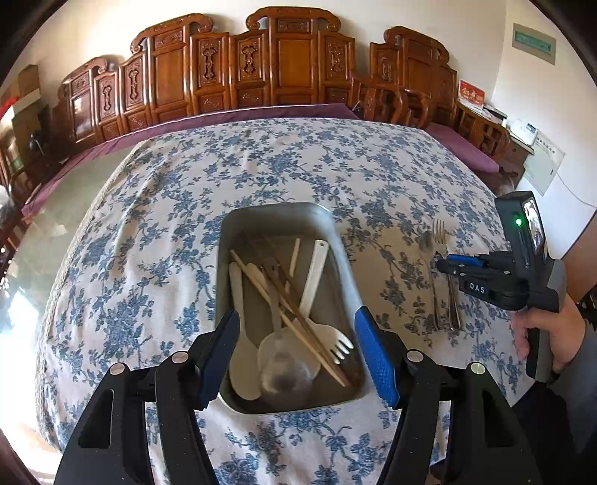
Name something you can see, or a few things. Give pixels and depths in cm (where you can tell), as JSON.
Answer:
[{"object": "metal tray", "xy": [276, 211], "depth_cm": 26.4}, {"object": "white plastic fork", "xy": [336, 341], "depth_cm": 19.4}, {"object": "clear spoon", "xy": [284, 366]}]

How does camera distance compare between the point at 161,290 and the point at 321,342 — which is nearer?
the point at 321,342

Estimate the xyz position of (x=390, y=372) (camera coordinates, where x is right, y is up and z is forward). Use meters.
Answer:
(0.032, -0.041, 0.068)

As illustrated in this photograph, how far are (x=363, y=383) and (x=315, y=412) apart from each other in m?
0.051

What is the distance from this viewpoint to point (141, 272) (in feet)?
0.825

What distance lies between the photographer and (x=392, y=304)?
24.1cm

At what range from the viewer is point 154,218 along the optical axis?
12.57 inches

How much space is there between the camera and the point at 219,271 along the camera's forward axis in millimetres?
206

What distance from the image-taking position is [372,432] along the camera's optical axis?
155 mm

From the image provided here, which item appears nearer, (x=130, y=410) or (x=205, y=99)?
(x=130, y=410)

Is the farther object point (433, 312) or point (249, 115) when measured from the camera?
point (249, 115)

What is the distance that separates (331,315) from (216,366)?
0.169 m

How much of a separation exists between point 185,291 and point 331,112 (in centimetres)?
110.9

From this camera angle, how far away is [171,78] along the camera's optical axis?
2.795ft

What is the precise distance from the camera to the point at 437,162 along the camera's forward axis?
49.7 centimetres

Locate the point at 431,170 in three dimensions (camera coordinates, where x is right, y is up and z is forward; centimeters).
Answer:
(32.0, 20.1, 45.9)

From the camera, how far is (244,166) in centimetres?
40.9

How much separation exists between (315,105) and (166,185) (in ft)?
3.339
